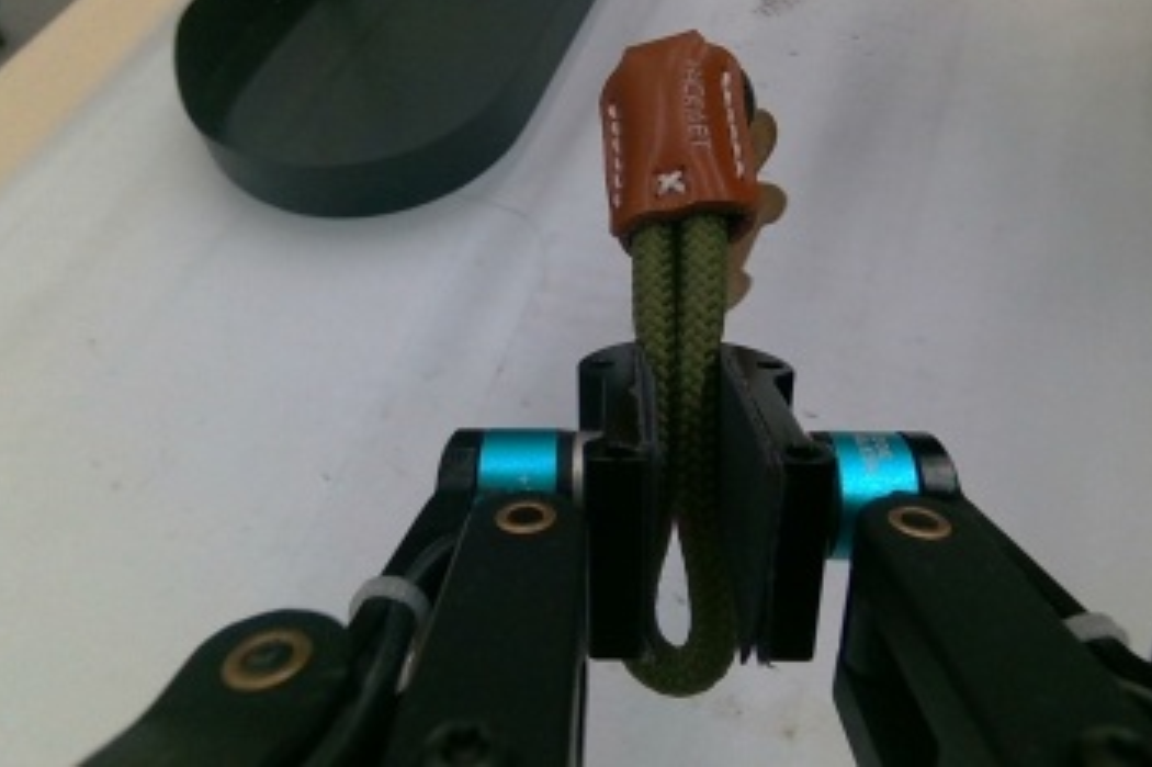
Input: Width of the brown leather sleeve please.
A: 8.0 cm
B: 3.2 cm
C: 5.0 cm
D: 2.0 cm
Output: D
